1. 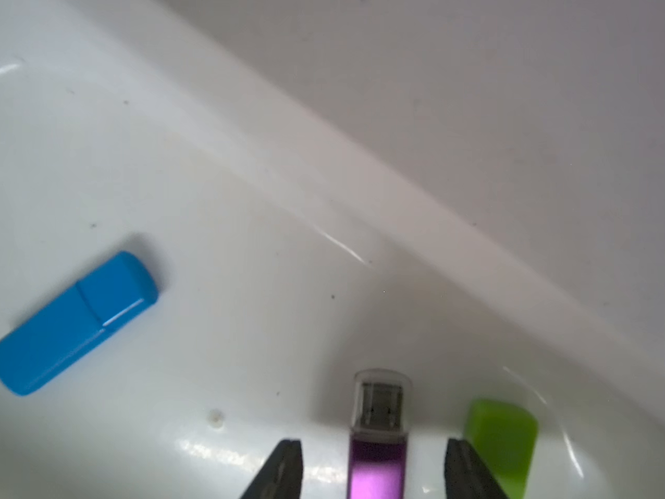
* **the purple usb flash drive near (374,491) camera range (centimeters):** 9.9
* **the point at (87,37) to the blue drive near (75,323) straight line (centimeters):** 7.5
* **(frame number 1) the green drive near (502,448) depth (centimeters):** 9.5
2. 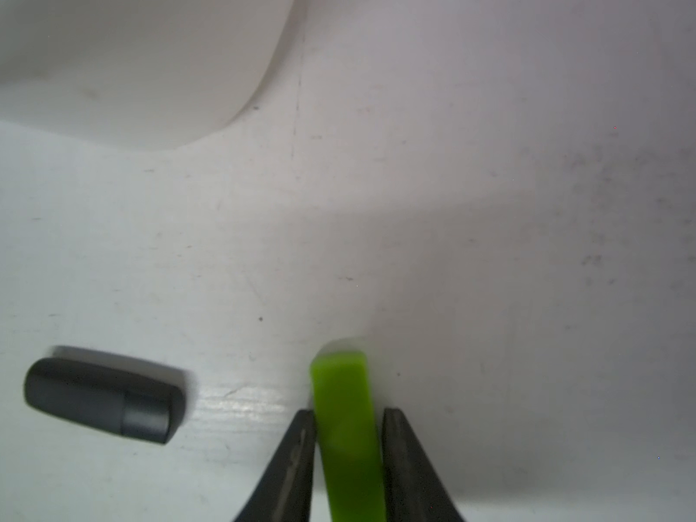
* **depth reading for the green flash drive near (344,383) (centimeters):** 8.6
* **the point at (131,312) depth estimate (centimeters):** 9.5
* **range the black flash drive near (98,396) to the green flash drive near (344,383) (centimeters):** 7.9
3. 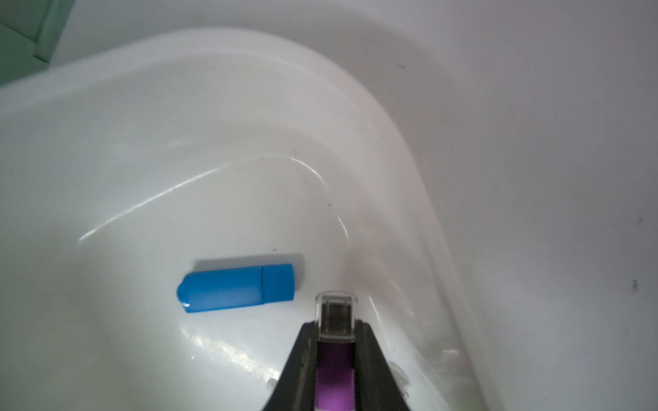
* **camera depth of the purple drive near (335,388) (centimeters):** 7.7
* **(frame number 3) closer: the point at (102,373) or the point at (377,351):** point at (377,351)
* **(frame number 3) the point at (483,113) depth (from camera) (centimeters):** 13.1
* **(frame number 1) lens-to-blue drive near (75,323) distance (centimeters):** 10.9
